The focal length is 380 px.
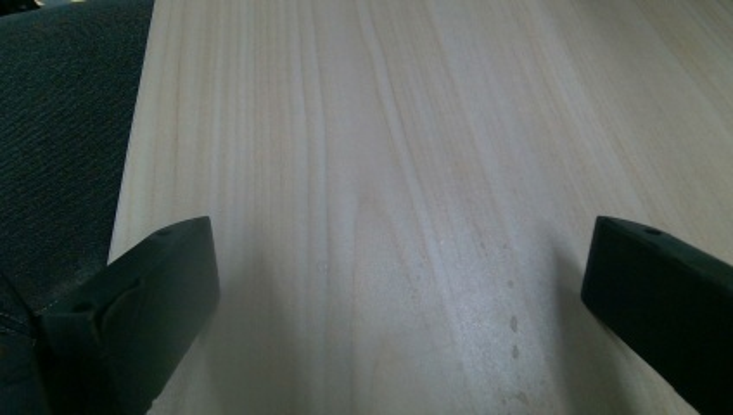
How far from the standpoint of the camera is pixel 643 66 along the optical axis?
0.439 feet

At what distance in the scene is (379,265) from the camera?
0.10 m

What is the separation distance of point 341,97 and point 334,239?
0.05m

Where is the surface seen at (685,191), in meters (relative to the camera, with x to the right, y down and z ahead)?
(0.095, -0.005, 0.110)

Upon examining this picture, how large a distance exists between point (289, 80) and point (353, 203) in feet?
0.18

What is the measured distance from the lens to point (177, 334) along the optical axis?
0.228 ft

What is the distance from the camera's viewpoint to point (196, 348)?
0.09 m

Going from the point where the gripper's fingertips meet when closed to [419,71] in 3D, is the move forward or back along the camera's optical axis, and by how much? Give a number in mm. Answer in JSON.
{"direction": "forward", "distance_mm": 21}

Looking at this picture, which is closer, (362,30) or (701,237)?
(701,237)

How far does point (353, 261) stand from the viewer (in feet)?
0.33

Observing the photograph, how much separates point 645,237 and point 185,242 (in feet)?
0.29

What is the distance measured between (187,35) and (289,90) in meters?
0.05

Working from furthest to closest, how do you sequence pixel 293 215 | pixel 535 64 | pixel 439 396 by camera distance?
pixel 535 64, pixel 293 215, pixel 439 396

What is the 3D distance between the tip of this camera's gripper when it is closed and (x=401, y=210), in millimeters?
7

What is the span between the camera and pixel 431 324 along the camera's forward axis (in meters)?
0.09

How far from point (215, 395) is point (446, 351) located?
5.5 centimetres

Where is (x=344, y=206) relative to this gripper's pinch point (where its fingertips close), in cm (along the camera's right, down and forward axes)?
(-1.5, -0.7, -0.4)

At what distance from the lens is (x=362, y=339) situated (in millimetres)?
92

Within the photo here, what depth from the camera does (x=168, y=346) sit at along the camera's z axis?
0.07 metres

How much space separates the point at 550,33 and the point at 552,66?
0.02 metres

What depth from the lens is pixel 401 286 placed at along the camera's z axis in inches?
3.86

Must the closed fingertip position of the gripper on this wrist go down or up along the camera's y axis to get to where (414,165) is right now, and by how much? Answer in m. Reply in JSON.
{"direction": "up", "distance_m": 0.019}

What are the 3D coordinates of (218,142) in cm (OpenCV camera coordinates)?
(-4.7, -2.1, 12.0)

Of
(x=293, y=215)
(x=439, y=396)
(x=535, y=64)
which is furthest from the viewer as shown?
(x=535, y=64)

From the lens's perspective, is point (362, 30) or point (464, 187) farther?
point (362, 30)

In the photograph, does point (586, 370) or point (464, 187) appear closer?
point (586, 370)

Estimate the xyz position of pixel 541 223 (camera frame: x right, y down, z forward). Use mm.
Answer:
(50, 5, 106)
